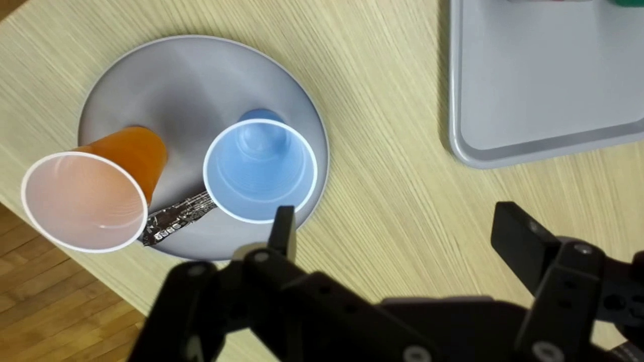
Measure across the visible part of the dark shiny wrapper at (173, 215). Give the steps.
Physical size ~ 2.8 cm
Opposite edges: (168, 206), (181, 228)
Apparent size = sqrt((181 - 168)**2 + (228 - 206)**2) = 26 px
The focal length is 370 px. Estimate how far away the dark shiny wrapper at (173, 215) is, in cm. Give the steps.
Distance from the camera = focal length * physical size / apparent size = 370 * 2.8 / 26 = 39.8 cm
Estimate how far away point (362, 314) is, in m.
0.081
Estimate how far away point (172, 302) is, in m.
0.092
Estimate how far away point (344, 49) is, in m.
0.387
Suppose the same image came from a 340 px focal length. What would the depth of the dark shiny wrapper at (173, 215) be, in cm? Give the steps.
Distance from the camera = focal length * physical size / apparent size = 340 * 2.8 / 26 = 36.6 cm
